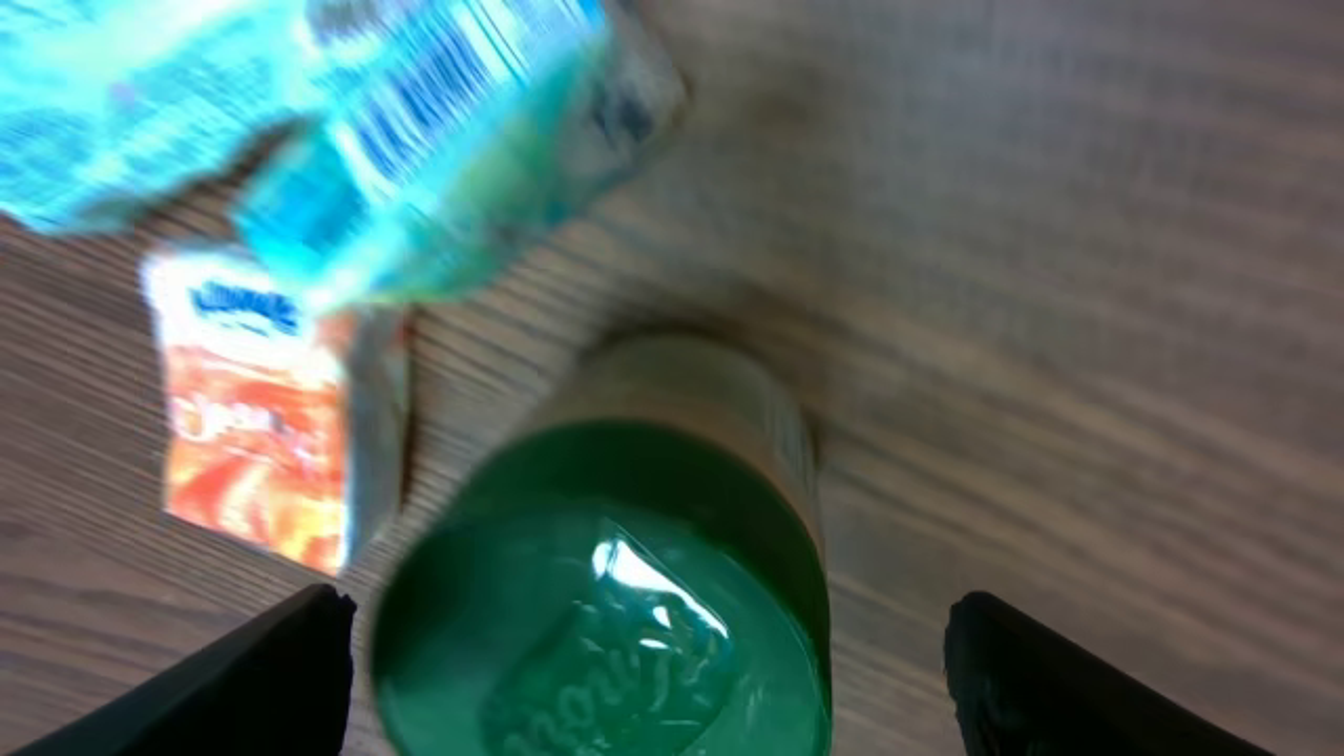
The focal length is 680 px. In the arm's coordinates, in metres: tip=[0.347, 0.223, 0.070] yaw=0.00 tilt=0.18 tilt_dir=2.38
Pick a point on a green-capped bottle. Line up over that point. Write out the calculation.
Green-capped bottle: pixel (603, 616)
Where the gripper would land: (664, 625)
Error right in the picture ≈ -0.006 m
Error up in the picture ≈ 0.007 m
Picture right, in the arm's axes = (cos(yaw), sin(yaw)) = (cos(0.00), sin(0.00)) = (1.000, 0.000)
Picture up, in the arm's axes = (-sin(yaw), cos(yaw)) = (0.000, 1.000)
Move = error right * picture right + error up * picture up = -0.006 * (1.000, 0.000) + 0.007 * (0.000, 1.000) = (-0.006, 0.007) m
New position = tip + move = (0.347, 0.223) + (-0.006, 0.007) = (0.341, 0.230) m
Distance to move = sqrt((-0.006)^2 + 0.007^2) = 0.009 m
Lined up before moving (within 0.02 m)? 0.009 < 0.02, so yes
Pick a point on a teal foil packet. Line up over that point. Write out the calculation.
Teal foil packet: pixel (519, 95)
Where the gripper would land: (664, 625)
Error right in the picture ≈ -0.025 m
Error up in the picture ≈ 0.071 m
Picture right, in the arm's axes = (cos(yaw), sin(yaw)) = (cos(0.00), sin(0.00)) = (1.000, 0.000)
Picture up, in the arm's axes = (-sin(yaw), cos(yaw)) = (0.000, 1.000)
Move = error right * picture right + error up * picture up = -0.025 * (1.000, 0.000) + 0.071 * (0.000, 1.000) = (-0.025, 0.071) m
New position = tip + move = (0.347, 0.223) + (-0.025, 0.071) = (0.322, 0.294) m
Distance to move = sqrt((-0.025)^2 + 0.071^2) = 0.075 m
Lined up before moving (within 0.02 m)? 0.075 >= 0.02, so no
